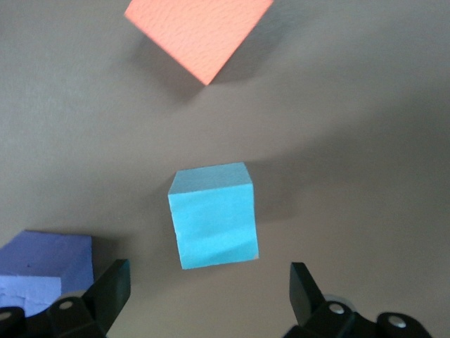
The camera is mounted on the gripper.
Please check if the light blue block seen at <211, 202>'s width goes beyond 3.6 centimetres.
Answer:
Yes
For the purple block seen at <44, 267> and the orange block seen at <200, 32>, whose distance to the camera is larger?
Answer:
purple block
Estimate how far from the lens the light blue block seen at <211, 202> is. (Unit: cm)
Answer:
18.6
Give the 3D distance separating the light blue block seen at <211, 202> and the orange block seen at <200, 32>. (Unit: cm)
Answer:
10.4
